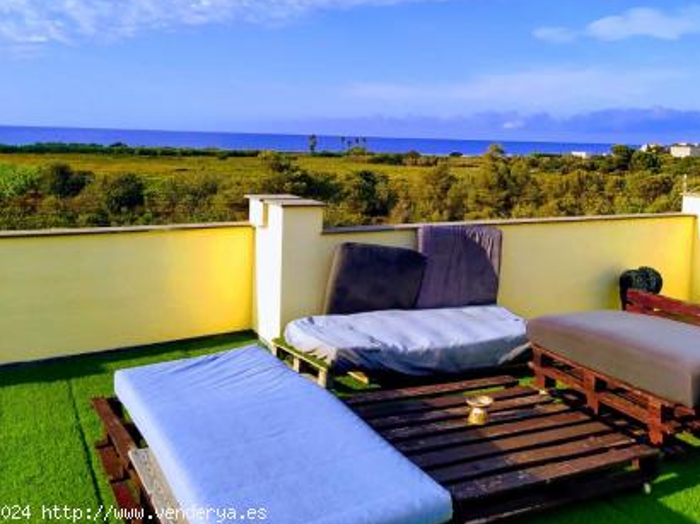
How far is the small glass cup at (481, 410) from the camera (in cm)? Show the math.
Endpoints: (480, 395), (480, 425)
Real size ≈ 15.8 cm
Size in pixels = 425 - 395 = 30 px
Focal length ≈ 670 px
Distance from the camera = focal length · real size / size in pixels = 670 · 15.8 / 30 = 352.9 cm
